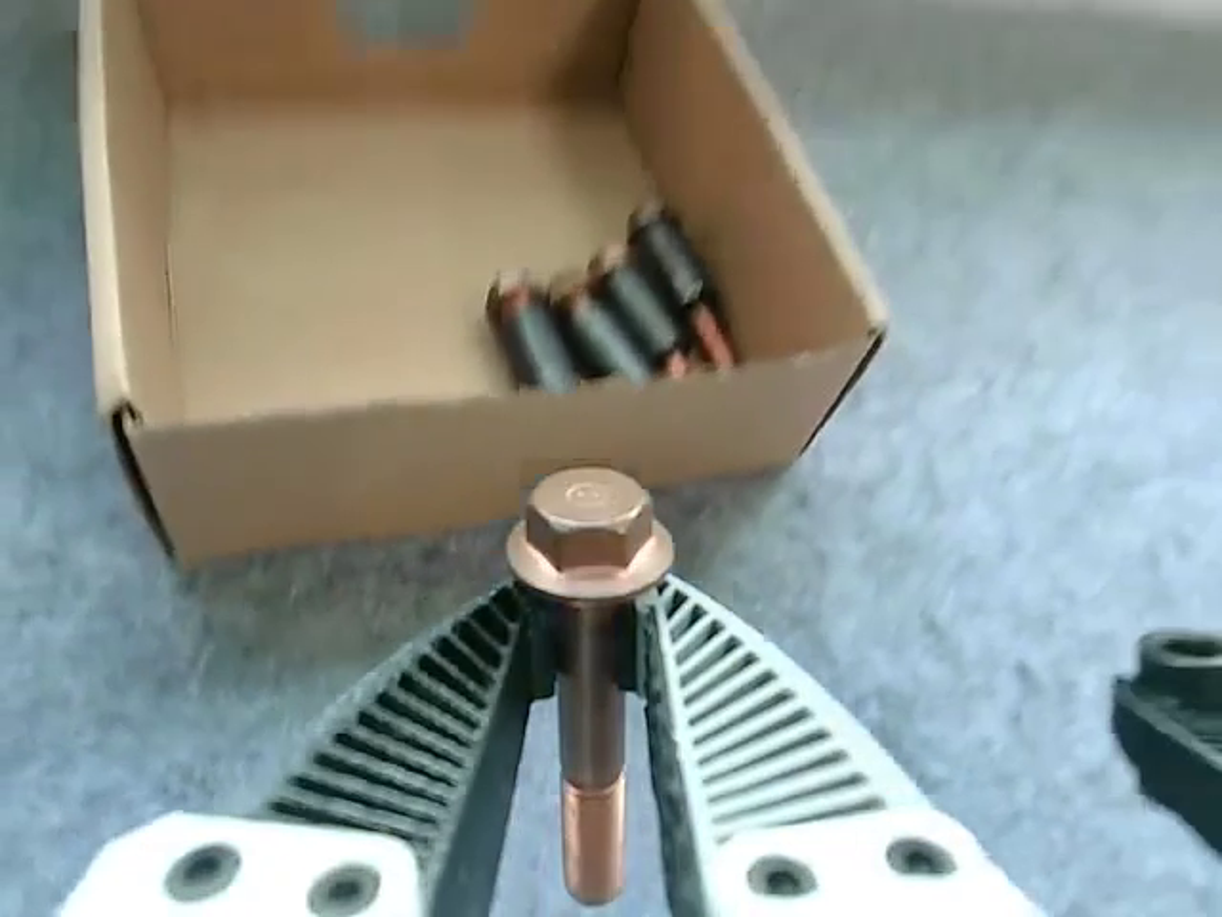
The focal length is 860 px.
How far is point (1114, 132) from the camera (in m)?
0.409
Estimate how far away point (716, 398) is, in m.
0.211
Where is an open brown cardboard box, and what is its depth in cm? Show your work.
Pixel: (480, 461)
Opposite edges: (88, 286), (849, 239)
Apparent size = sqrt((849 - 88)**2 + (286 - 239)**2) = 762 px
Physical size ~ 17.9 cm
Distance = focal length * physical size / apparent size = 860 * 17.9 / 762 = 20.2 cm
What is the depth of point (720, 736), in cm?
9.0
